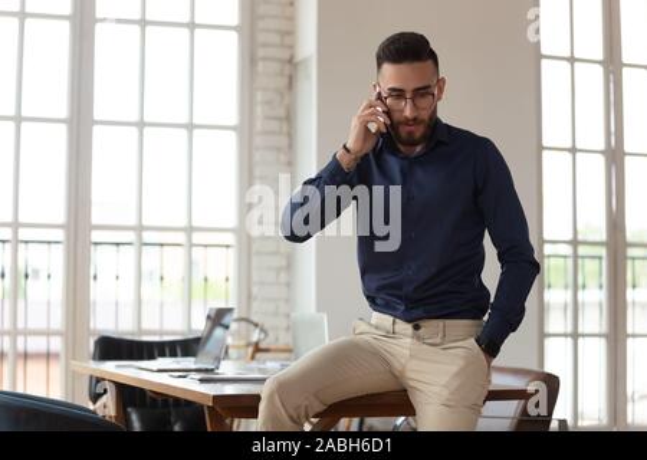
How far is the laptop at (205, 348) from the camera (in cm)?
394.4
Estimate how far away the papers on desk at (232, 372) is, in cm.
337.3
